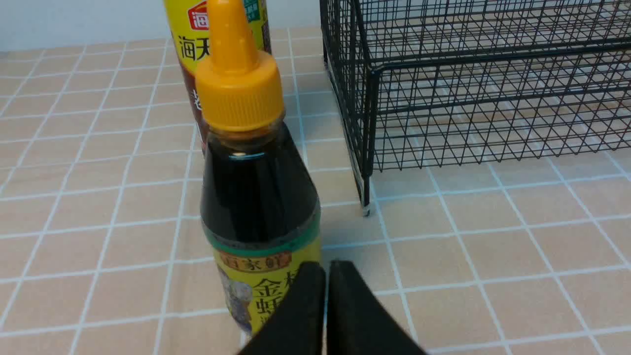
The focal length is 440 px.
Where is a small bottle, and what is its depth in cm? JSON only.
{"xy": [259, 195], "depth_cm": 17.6}
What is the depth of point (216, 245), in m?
0.20
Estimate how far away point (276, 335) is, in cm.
7.9
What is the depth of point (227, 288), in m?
0.23
